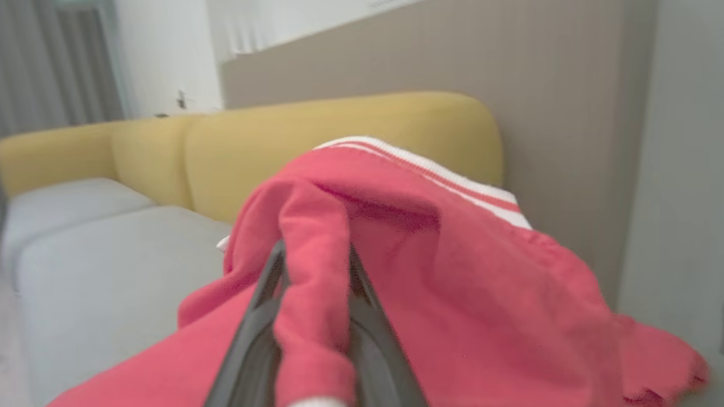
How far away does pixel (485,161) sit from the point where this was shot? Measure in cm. 80.1 centimetres
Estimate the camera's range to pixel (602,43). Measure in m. 0.735 metres
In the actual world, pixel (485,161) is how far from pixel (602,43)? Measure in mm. 280 millimetres
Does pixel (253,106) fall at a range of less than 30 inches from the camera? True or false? false
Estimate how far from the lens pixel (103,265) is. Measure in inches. 32.4 inches
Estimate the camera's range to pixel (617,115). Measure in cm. 77.5 centimetres
